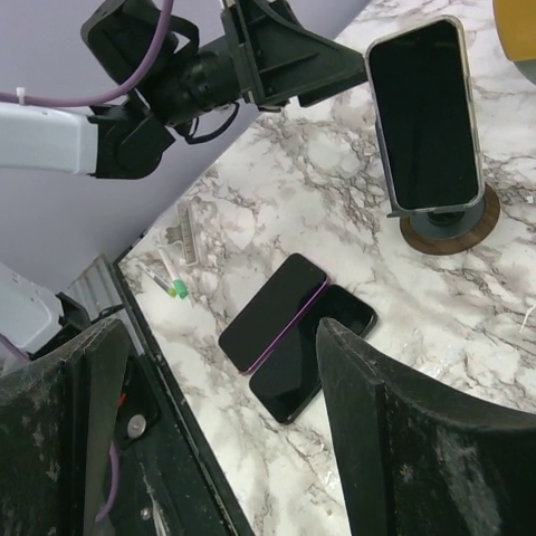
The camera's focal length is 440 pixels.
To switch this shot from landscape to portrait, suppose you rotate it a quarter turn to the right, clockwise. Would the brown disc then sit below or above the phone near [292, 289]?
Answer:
below
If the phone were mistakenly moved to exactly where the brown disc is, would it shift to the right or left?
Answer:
right
